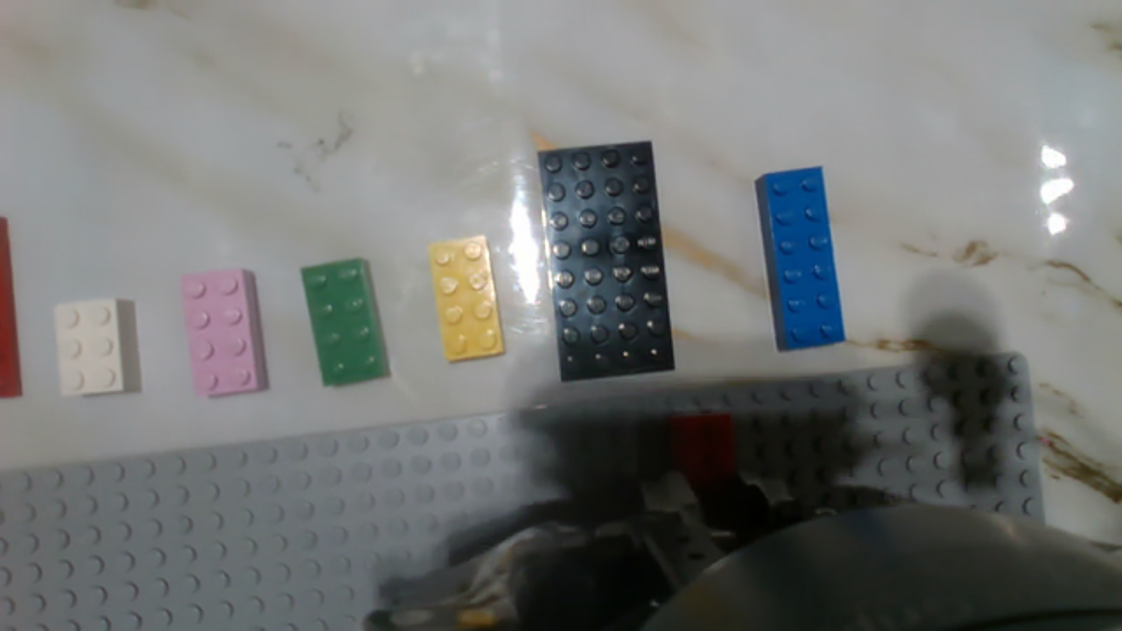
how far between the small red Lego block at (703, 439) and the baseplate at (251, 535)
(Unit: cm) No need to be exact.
Around 13 cm.

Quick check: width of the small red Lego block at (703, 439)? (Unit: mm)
Around 17 mm.

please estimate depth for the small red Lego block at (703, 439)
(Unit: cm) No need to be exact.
Around 22 cm.

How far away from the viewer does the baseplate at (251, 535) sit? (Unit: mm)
Around 214 mm.

